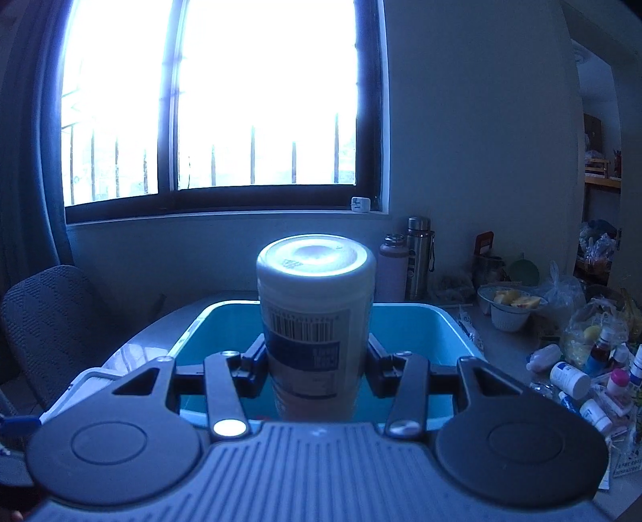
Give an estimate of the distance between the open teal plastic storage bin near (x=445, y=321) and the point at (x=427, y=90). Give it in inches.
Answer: 29 inches.
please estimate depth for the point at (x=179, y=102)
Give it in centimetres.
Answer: 87 centimetres.
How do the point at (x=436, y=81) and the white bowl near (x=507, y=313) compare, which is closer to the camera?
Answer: The white bowl near (x=507, y=313).
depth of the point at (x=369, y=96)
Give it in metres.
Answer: 0.86 metres.
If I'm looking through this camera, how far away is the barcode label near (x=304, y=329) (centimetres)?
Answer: 9 centimetres.
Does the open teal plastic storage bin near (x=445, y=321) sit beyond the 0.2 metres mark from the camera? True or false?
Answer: True.
